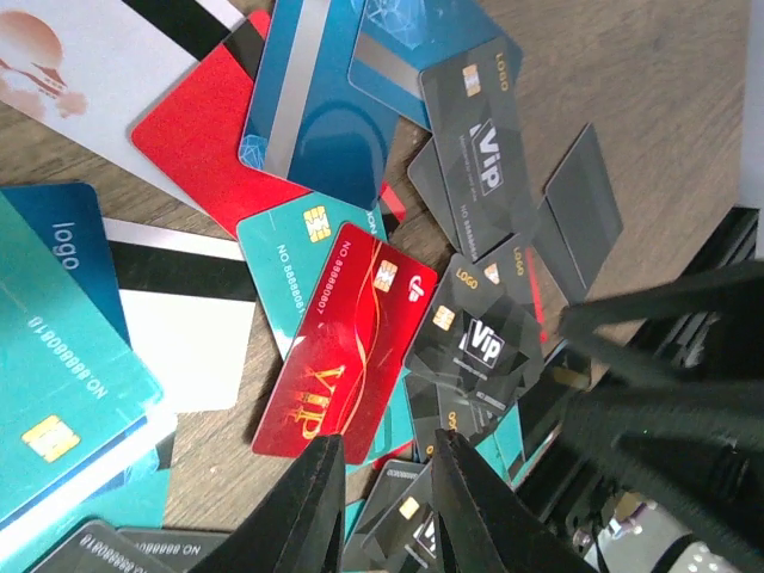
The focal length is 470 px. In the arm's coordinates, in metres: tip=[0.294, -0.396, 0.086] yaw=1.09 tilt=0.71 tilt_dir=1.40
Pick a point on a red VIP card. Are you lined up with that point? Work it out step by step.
Red VIP card: pixel (370, 301)
Spot straight below the gripper: (242, 357)
Error right in the image ≈ 0.051 m
Error up in the image ≈ 0.011 m
Image right, in the arm's axes = (cos(yaw), sin(yaw)) = (cos(1.09), sin(1.09)) = (0.462, 0.887)
Image up, in the arm's axes = (-sin(yaw), cos(yaw)) = (-0.887, 0.462)
Move = error right × image right + error up × image up = 0.051 × (0.462, 0.887) + 0.011 × (-0.887, 0.462) = (0.014, 0.050) m
New position = tip + move = (0.294, -0.396) + (0.014, 0.050) = (0.308, -0.346) m
Distance to move = √(0.014² + 0.050²) = 0.052 m
Lined up (within 0.02 m)? 0.052 ≥ 0.02, so no
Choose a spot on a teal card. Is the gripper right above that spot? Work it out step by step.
Teal card: pixel (288, 241)
Spot straight below the gripper: (242, 357)
Error right in the image ≈ 0.018 m
Error up in the image ≈ 0.037 m
Image right, in the arm's axes = (cos(yaw), sin(yaw)) = (cos(1.09), sin(1.09)) = (0.462, 0.887)
Image up, in the arm's axes = (-sin(yaw), cos(yaw)) = (-0.887, 0.462)
Move = error right × image right + error up × image up = 0.018 × (0.462, 0.887) + 0.037 × (-0.887, 0.462) = (-0.025, 0.033) m
New position = tip + move = (0.294, -0.396) + (-0.025, 0.033) = (0.269, -0.363) m
Distance to move = √((-0.025)² + 0.033²) = 0.041 m
Lined up (within 0.02 m)? 0.041 ≥ 0.02, so no
